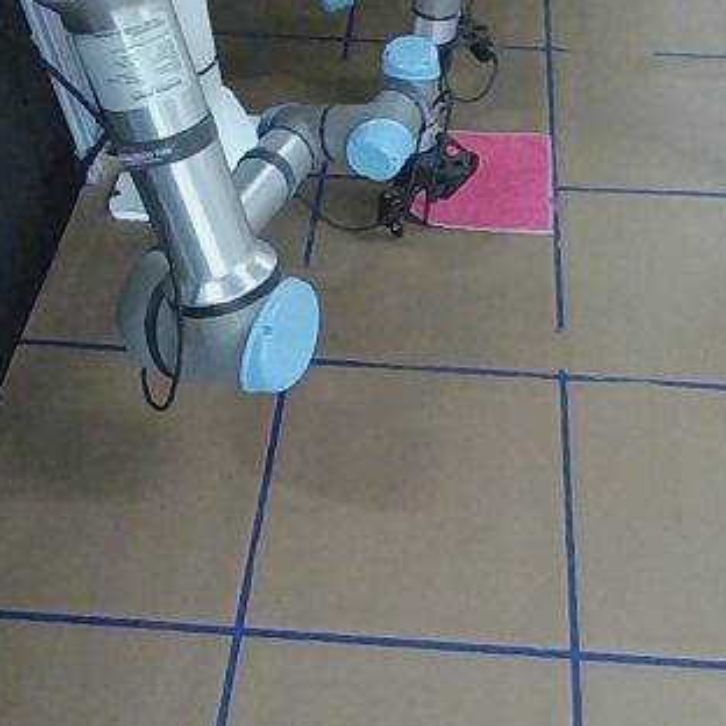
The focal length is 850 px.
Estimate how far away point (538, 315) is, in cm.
130.2
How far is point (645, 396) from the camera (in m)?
1.22
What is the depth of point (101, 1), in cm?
63.5
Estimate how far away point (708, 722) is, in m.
0.96
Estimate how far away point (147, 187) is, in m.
0.74
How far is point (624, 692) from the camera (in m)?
0.98
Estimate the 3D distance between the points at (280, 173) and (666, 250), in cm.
66.1
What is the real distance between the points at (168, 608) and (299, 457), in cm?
25.6
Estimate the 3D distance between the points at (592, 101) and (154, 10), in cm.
111.2
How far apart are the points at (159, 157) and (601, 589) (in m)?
0.71
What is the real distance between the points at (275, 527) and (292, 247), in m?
0.49
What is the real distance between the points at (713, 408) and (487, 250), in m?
0.43
